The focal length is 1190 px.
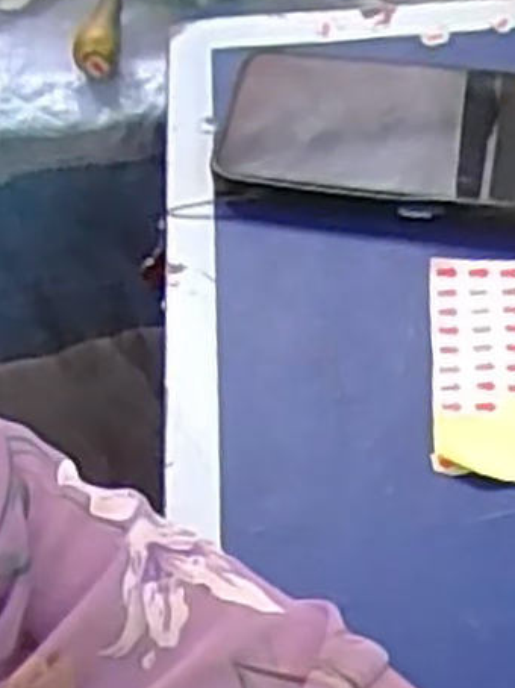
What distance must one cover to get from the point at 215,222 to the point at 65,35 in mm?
153

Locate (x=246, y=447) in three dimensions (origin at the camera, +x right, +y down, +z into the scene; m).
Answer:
(-0.004, 0.037, 0.424)

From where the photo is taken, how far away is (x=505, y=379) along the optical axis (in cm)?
43.5

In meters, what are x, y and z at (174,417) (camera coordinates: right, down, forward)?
(-0.030, 0.027, 0.429)

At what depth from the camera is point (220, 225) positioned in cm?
48.5

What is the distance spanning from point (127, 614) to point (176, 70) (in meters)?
0.30

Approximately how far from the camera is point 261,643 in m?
0.31

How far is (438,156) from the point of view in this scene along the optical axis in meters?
0.55

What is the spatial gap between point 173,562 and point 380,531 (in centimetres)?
9.9

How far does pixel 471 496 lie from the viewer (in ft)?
1.34

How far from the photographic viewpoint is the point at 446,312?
0.45 meters

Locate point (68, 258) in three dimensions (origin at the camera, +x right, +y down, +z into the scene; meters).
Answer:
(-0.096, -0.042, 0.624)

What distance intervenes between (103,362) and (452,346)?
28.6cm

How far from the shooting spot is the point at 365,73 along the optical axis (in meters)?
0.54

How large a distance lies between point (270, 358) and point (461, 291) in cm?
7.8

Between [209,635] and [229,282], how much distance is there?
18.5cm

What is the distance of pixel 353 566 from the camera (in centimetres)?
39.2

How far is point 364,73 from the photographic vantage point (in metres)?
0.54
